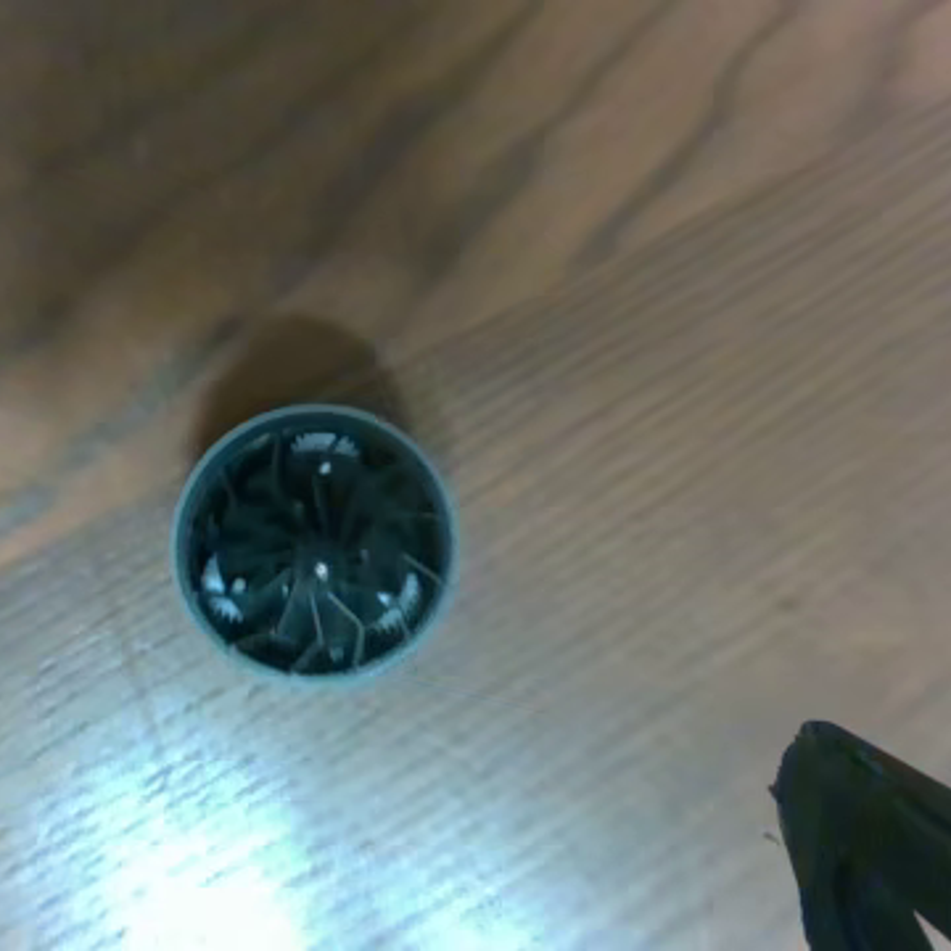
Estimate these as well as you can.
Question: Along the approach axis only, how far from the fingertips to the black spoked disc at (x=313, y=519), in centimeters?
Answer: 6.0

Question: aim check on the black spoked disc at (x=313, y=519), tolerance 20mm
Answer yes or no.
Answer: yes

